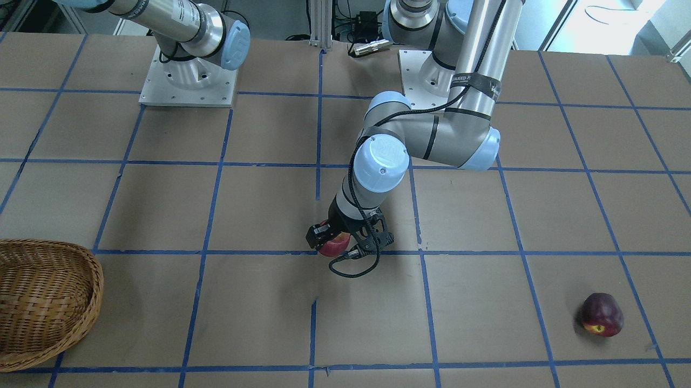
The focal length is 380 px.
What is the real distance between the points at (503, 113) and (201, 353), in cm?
99.0
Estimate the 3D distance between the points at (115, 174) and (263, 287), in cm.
48.2
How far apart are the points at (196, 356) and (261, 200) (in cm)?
36.1
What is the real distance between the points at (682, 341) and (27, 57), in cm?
183.0
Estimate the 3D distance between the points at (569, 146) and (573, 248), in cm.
31.3
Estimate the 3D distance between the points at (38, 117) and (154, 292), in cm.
62.3
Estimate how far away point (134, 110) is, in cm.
103.7
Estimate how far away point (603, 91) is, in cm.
115.6
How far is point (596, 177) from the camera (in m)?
0.992
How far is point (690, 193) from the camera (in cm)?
98.4
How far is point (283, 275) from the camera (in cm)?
82.2
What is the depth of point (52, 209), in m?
0.872
